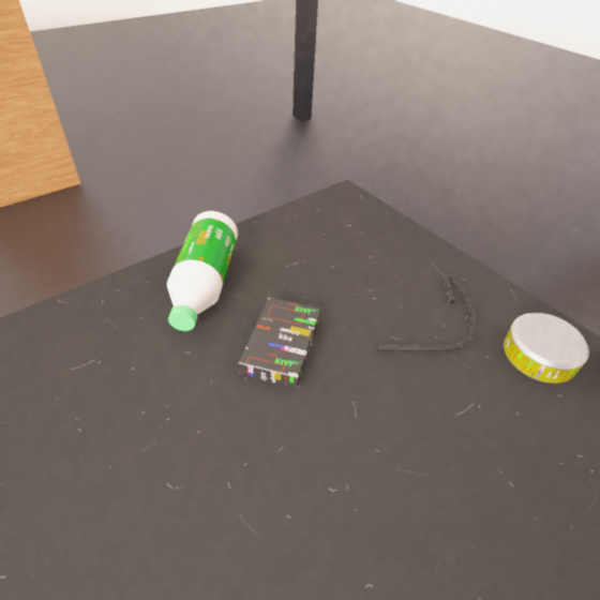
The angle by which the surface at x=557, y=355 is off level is 0°.
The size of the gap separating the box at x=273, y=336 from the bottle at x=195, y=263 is 5.8 centimeters.
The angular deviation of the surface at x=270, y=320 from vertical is 90°.
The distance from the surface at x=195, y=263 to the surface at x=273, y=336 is 13.2 centimeters.
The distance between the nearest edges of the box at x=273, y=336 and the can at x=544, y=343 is 22.7 centimeters.
